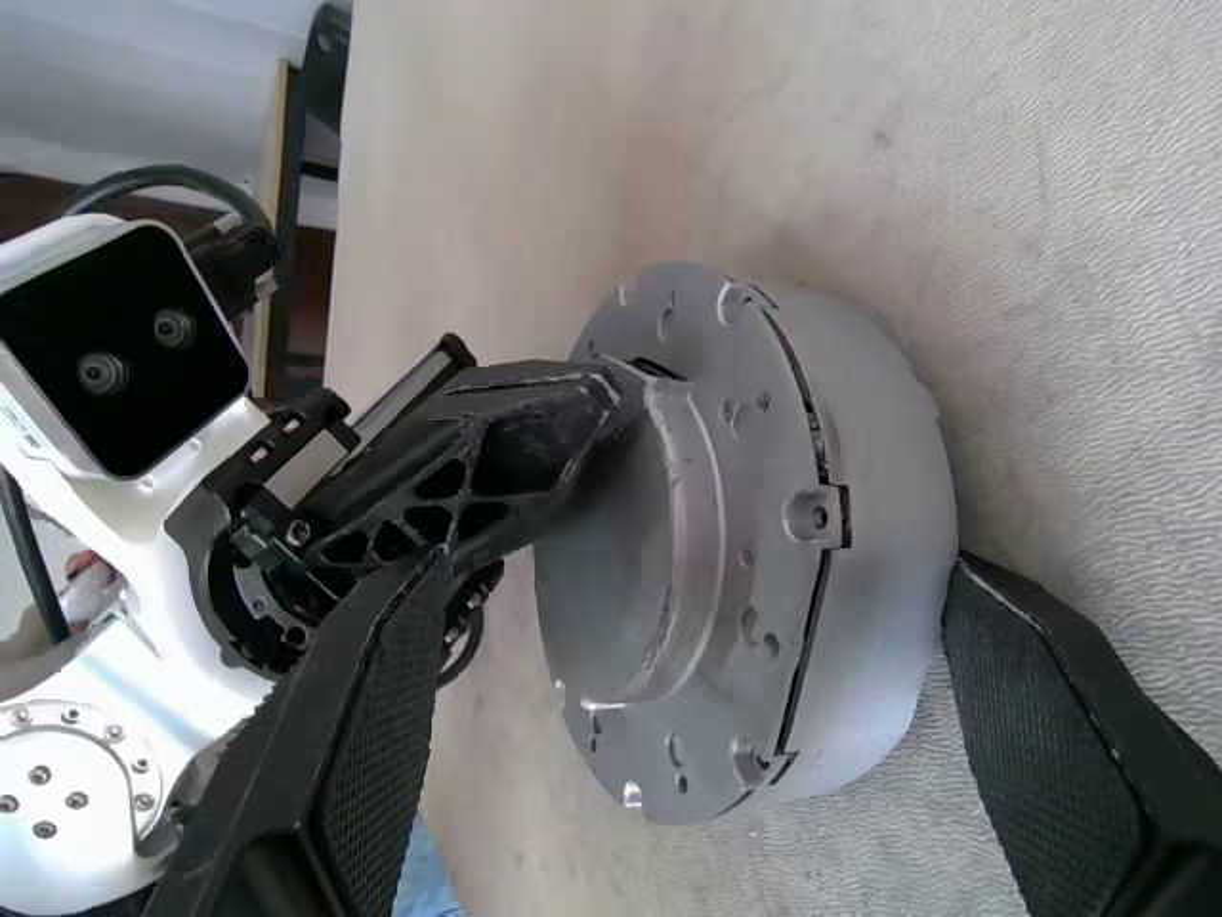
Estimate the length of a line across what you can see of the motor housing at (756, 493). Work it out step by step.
Actual size: about 7.4 cm
Edge pixels: (692, 822), (796, 289)
Apparent size = sqrt((796 - 692)^2 + (822 - 289)^2) = 543 px
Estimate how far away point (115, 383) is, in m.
0.13
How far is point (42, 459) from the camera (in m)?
0.14
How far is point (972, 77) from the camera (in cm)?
11.4
